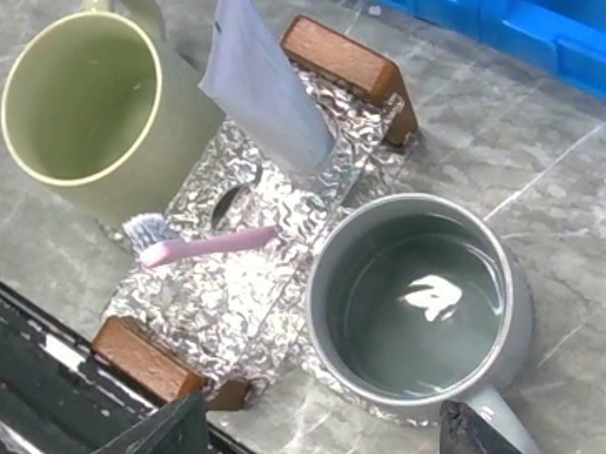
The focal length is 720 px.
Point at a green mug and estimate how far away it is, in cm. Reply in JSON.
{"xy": [110, 117], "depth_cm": 43.6}
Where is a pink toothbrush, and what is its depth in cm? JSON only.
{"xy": [158, 245], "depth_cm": 22.8}
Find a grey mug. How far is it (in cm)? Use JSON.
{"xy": [418, 306], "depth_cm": 38.5}
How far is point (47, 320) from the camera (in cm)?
45.2
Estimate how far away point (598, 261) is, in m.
0.37
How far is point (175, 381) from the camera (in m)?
0.33
